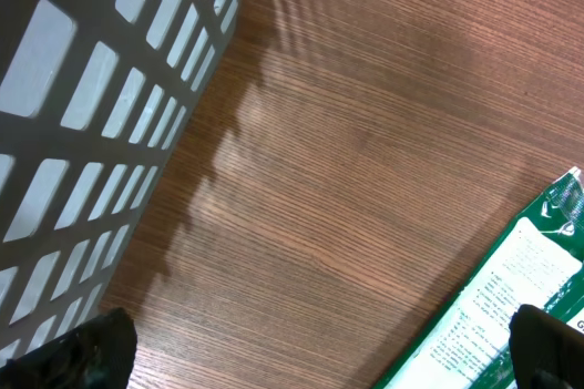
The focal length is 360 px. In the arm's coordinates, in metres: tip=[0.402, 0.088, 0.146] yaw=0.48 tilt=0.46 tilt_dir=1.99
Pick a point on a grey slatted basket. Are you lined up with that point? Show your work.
Grey slatted basket: at (92, 70)
Spot straight below the gripper: (315, 249)
Offset right in the picture ≈ -0.065 m
Offset up in the picture ≈ 0.071 m
Picture right, in the arm's axes = (cos(yaw), sin(yaw)) = (cos(0.48), sin(0.48)) = (0.887, 0.462)
Picture up, in the arm's axes = (-sin(yaw), cos(yaw)) = (-0.462, 0.887)
Move = offset right * picture right + offset up * picture up = -0.065 * (0.887, 0.462) + 0.071 * (-0.462, 0.887) = (-0.090, 0.033) m
Goal = tip + move = (0.402, 0.088) + (-0.090, 0.033) = (0.312, 0.121) m
Distance to move = sqrt((-0.090)^2 + 0.033^2) = 0.096 m
Lined up (within 0.02 m)? 0.096 >= 0.02, so no
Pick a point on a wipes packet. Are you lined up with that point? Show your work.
Wipes packet: at (567, 264)
Spot straight below the gripper: (315, 249)
Offset right in the picture ≈ 0.175 m
Offset up in the picture ≈ -0.008 m
Picture right, in the arm's axes = (cos(yaw), sin(yaw)) = (cos(0.48), sin(0.48)) = (0.887, 0.462)
Picture up, in the arm's axes = (-sin(yaw), cos(yaw)) = (-0.462, 0.887)
Move = offset right * picture right + offset up * picture up = 0.175 * (0.887, 0.462) + (-0.008) * (-0.462, 0.887) = (0.159, 0.074) m
Goal = tip + move = (0.402, 0.088) + (0.159, 0.074) = (0.561, 0.162) m
Distance to move = sqrt(0.159^2 + 0.074^2) = 0.175 m
Lined up (within 0.02 m)? 0.175 >= 0.02, so no
